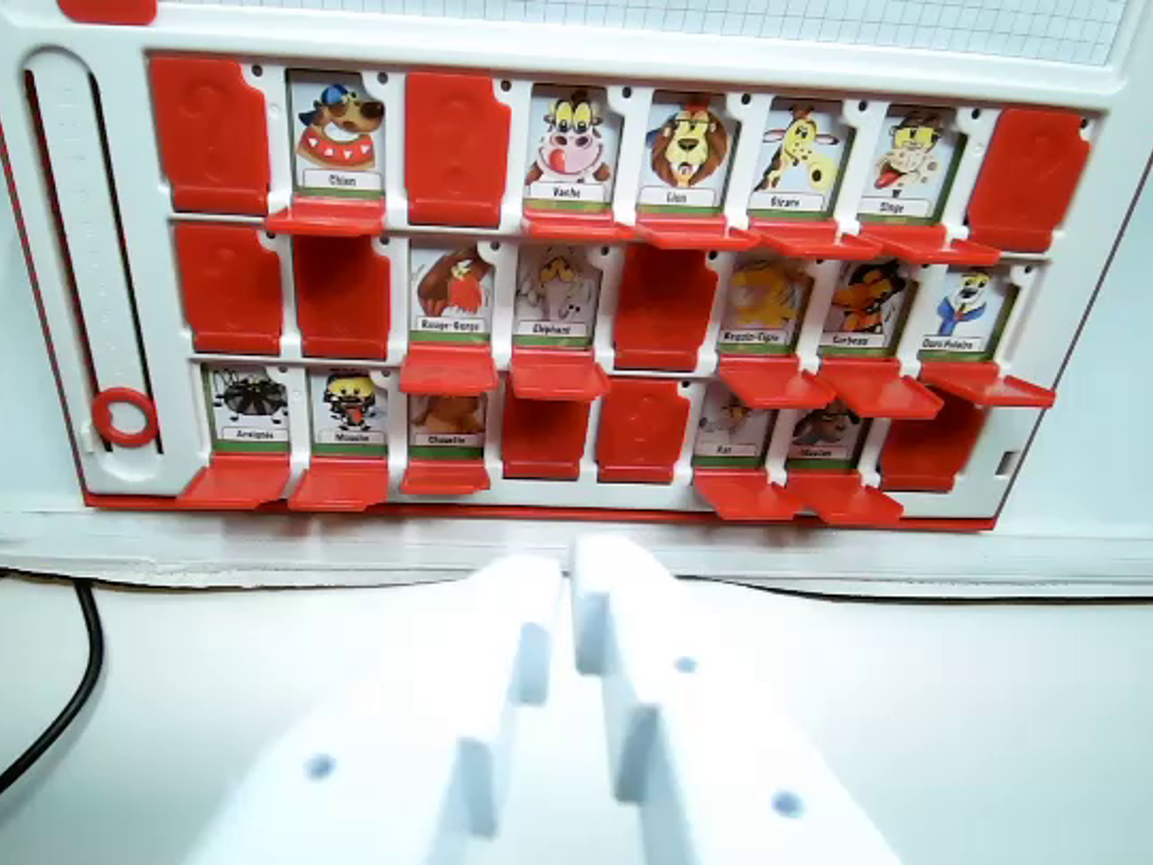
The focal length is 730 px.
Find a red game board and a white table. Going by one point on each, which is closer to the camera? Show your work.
Red game board: at (546, 278), depth ≈ 22.3 cm
White table: at (992, 706), depth ≈ 26.1 cm
Comparison: 22.3 < 26.1
Closer: red game board
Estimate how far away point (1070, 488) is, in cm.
28.1
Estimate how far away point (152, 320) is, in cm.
21.8
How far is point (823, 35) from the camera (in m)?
0.193
